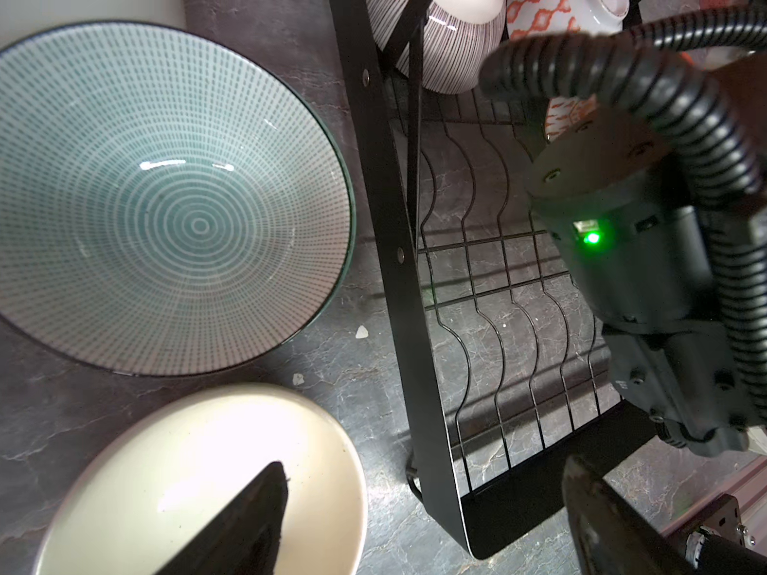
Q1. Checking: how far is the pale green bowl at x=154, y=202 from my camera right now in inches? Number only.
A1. 5.6

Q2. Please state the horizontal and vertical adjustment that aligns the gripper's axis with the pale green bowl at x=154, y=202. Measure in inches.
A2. left 4.5, up 2.2

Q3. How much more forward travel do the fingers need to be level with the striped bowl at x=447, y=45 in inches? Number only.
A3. 8.3

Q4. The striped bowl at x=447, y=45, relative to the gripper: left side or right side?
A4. right

